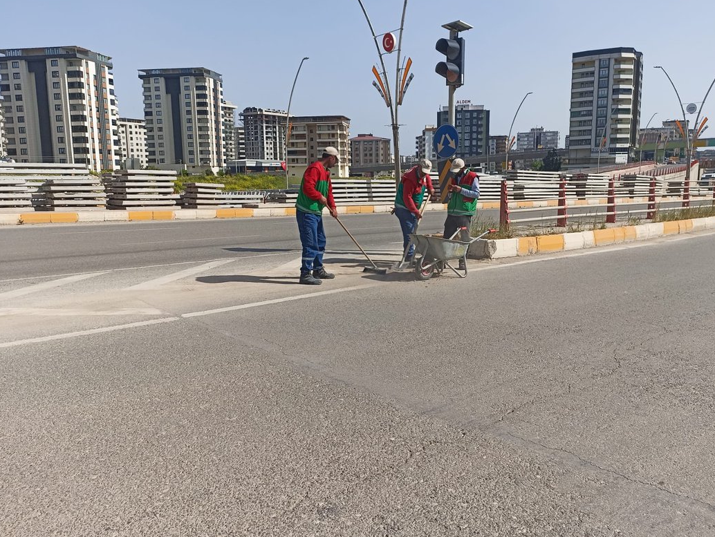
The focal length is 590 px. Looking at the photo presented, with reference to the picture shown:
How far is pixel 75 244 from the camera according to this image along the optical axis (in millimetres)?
12234

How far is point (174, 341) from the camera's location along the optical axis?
195 inches

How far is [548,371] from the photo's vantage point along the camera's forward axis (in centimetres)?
426

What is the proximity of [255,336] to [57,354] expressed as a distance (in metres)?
1.56

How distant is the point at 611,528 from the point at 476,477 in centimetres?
61

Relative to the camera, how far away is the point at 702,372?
13.9 feet

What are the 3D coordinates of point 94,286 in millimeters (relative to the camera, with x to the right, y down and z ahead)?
(-3361, 230, 7540)

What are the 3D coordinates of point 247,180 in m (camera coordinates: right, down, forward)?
(-13.73, -11.03, 73.29)

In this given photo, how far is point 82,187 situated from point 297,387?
19614mm

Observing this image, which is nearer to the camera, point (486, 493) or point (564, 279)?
point (486, 493)

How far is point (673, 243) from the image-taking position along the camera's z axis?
12.8m

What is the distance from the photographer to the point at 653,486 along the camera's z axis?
2.68 meters

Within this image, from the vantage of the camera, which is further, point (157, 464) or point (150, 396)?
point (150, 396)

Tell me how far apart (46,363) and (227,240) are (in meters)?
9.14

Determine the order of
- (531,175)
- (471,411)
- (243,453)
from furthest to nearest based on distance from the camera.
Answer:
(531,175) > (471,411) > (243,453)

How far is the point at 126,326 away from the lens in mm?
5448

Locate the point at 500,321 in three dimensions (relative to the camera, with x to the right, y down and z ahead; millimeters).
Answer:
(1403, 516, 5749)

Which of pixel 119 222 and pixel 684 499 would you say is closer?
pixel 684 499

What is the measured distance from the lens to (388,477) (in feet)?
8.98

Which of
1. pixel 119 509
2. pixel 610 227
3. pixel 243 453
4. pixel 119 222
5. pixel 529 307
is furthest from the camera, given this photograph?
pixel 119 222

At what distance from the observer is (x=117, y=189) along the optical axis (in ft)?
68.6

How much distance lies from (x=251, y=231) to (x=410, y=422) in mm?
12876

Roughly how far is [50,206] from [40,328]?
55.6ft
